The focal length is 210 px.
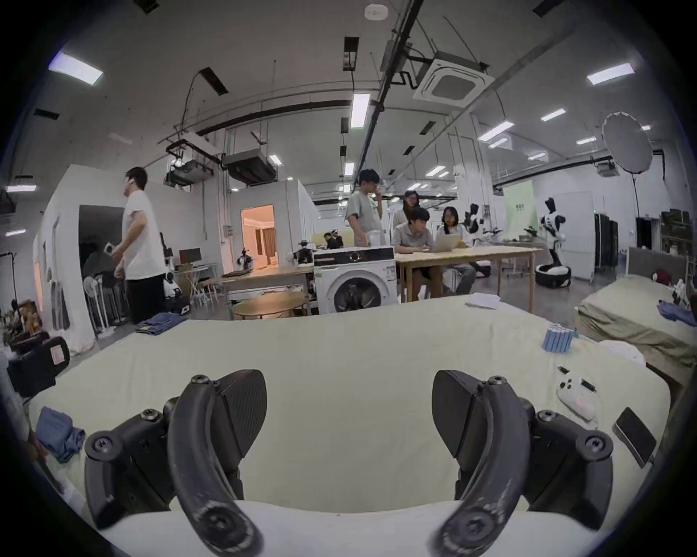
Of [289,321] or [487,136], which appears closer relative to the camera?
[289,321]

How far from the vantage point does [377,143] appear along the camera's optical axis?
295.34 inches

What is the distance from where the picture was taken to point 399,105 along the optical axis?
485.2cm

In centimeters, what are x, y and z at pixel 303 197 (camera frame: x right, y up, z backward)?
(-154.3, 281.0, -665.2)

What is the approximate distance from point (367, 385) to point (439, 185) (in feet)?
31.093

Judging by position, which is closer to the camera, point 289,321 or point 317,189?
point 289,321

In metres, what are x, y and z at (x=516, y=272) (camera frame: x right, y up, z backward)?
(3.549, 0.122, -3.418)

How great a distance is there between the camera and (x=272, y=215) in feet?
20.796

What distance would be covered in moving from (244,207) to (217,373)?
659.4 centimetres

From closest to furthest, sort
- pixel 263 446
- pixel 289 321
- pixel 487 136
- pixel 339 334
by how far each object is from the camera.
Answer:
1. pixel 263 446
2. pixel 339 334
3. pixel 289 321
4. pixel 487 136

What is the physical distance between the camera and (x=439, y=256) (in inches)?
60.65

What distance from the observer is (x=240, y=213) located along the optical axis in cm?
582.5

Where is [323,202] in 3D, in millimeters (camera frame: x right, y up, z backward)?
(-1044, 3231, -8383)

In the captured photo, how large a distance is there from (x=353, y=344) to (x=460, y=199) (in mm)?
7028

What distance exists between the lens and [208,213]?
5046 mm

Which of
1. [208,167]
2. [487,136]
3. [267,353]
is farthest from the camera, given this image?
[208,167]

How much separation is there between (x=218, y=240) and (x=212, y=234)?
11.63 inches

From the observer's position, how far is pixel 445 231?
245.7cm

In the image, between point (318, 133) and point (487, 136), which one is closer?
point (487, 136)

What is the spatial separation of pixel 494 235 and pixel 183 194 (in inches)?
312.34

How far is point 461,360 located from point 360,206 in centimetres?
181.5

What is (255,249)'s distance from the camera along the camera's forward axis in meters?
6.440

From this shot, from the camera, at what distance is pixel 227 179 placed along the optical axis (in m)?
5.426
